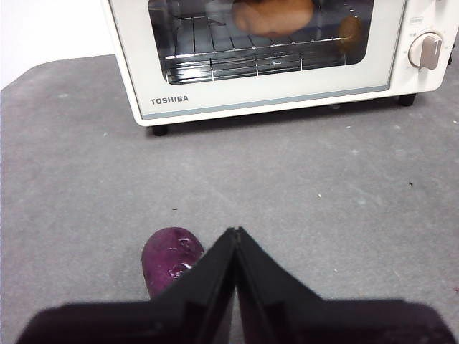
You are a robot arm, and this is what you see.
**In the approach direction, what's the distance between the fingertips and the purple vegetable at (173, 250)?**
around 7.4 centimetres

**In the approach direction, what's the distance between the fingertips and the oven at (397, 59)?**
around 27.3 centimetres

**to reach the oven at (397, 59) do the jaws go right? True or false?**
true

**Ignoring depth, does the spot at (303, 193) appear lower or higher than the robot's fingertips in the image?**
higher

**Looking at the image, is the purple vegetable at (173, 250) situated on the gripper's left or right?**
left

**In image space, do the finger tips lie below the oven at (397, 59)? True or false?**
true

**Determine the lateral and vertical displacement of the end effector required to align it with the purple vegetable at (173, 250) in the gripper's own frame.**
4.1 centimetres left, 5.0 centimetres down

